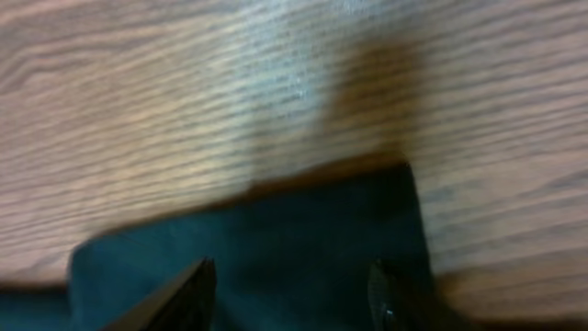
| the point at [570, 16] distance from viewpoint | 9.0 cm |
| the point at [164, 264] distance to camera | 14.1 cm |
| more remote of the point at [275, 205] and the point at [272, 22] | The point at [275, 205] |
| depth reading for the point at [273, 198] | 12.5 cm |
